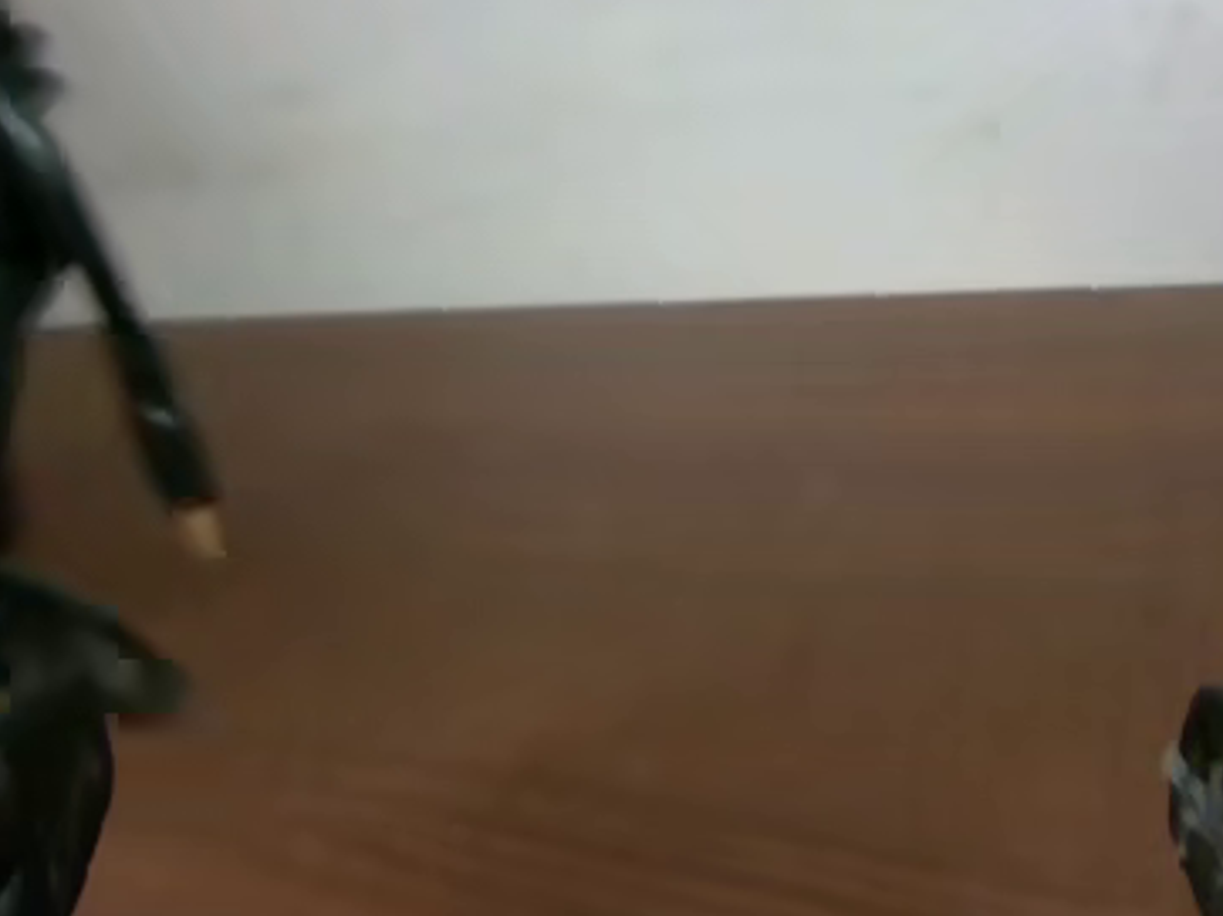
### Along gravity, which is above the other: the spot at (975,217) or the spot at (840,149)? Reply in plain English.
The spot at (840,149) is higher.

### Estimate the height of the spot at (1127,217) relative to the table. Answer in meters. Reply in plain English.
It's 0.043 m up.

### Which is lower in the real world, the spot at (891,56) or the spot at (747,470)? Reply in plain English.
The spot at (747,470) is lower.

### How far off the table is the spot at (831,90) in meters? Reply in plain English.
It's 0.131 m up.

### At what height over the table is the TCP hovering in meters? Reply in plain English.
The drop is 0.235 m.

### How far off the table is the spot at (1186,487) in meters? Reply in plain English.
It's 0.000 m up.

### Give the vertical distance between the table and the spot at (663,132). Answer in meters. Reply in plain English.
Its height is 0.116 m.

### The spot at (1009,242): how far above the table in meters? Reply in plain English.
Its height is 0.031 m.

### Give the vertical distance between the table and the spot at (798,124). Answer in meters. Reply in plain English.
Its height is 0.113 m.

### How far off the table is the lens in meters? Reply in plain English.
The camera is at 0.308 m.

